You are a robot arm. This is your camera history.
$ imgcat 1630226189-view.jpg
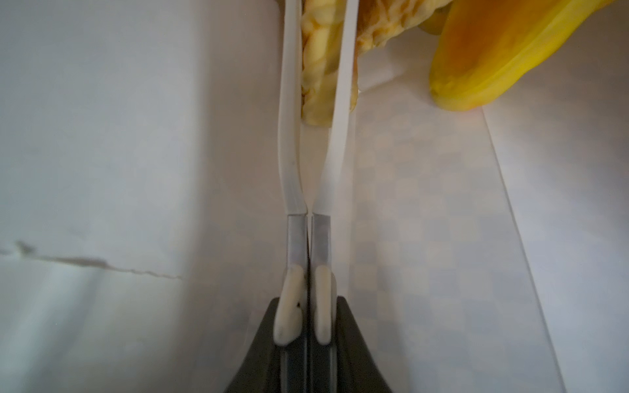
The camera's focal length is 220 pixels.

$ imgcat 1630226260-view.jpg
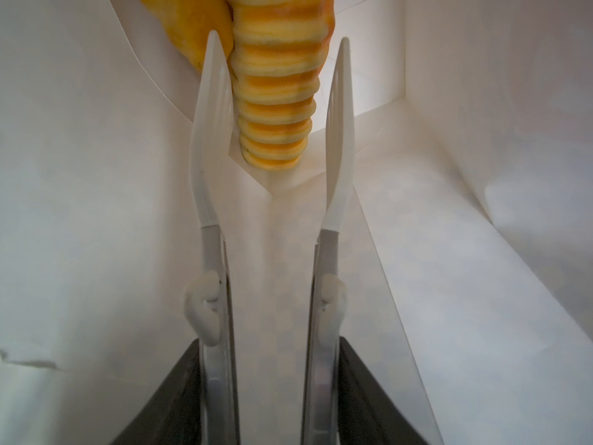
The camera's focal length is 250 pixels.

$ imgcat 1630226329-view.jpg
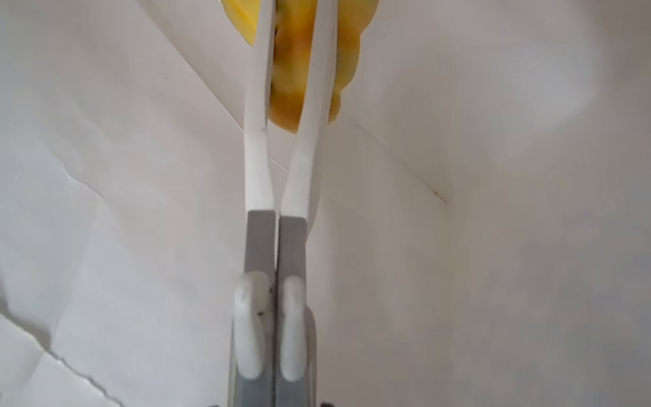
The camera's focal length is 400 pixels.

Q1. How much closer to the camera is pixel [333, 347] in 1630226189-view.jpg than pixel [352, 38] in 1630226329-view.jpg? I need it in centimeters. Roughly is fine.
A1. 9 cm

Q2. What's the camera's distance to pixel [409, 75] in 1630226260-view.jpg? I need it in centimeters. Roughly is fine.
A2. Roughly 23 cm

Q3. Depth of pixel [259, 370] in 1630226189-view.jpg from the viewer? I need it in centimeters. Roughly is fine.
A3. Roughly 6 cm

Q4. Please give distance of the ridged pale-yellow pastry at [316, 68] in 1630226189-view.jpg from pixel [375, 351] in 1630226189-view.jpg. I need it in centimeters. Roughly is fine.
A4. Roughly 21 cm

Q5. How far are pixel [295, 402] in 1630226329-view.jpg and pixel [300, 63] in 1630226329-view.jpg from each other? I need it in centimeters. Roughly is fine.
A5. Roughly 10 cm

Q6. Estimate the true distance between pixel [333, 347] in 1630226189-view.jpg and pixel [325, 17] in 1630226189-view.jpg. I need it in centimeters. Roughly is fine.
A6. Roughly 12 cm

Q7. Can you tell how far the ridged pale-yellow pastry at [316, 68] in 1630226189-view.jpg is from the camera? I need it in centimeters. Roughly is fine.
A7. Roughly 10 cm

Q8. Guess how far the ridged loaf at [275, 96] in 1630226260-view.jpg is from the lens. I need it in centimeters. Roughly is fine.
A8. Roughly 16 cm

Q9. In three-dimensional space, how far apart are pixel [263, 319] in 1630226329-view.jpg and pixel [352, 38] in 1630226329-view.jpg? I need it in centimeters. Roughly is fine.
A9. Roughly 11 cm

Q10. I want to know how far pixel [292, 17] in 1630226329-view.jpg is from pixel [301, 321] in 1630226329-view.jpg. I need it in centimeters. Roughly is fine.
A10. Roughly 10 cm

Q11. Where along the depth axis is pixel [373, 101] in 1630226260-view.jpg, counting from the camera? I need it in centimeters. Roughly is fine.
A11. Roughly 25 cm

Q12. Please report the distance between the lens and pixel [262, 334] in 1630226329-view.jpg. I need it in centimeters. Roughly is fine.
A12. Roughly 8 cm

